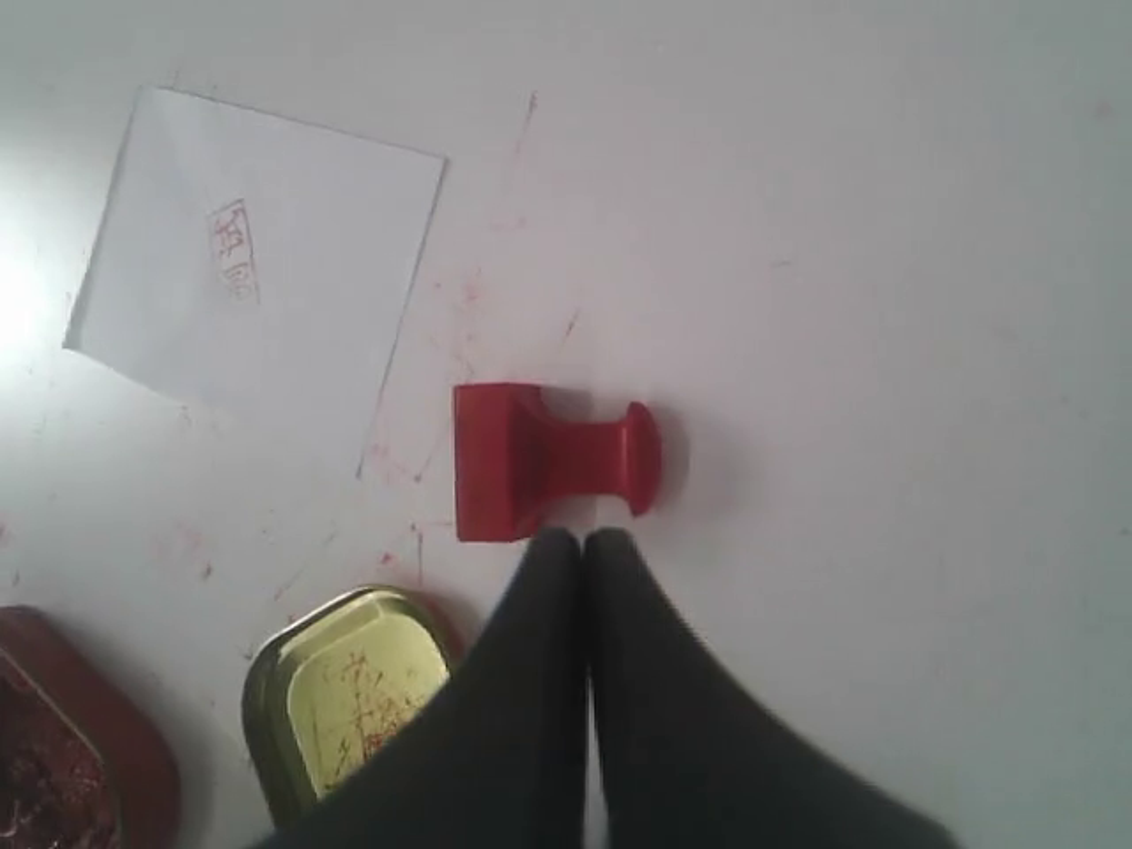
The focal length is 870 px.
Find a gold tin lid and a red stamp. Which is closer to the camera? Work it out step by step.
Gold tin lid: at (331, 688), depth ≈ 27.1 cm
Red stamp: at (230, 230), depth ≈ 30.6 cm
Compare the depths: 27.1 < 30.6
Closer: gold tin lid
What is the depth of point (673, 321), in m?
0.230
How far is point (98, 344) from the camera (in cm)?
33.6
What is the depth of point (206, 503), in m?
0.304
